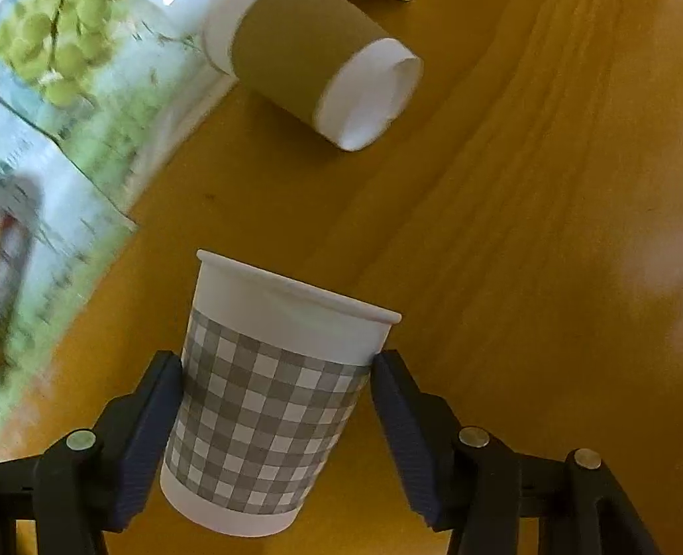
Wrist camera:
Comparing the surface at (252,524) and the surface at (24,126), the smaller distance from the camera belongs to the surface at (252,524).
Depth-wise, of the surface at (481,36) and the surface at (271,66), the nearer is the surface at (271,66).
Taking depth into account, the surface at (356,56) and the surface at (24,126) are 0.208 metres apart.
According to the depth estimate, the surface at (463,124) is 0.182 metres from the camera.
